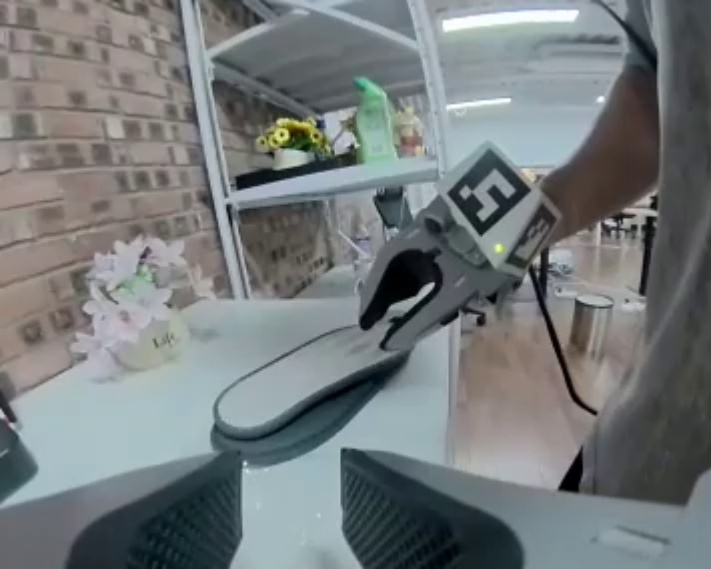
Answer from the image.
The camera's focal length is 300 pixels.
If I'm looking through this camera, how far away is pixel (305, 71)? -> Around 93.8 centimetres.
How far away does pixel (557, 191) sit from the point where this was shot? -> It's 23.2 centimetres away.
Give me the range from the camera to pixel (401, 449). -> About 23.8 centimetres from the camera.
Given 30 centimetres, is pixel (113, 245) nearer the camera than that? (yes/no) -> no
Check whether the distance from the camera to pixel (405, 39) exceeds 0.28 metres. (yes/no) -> yes
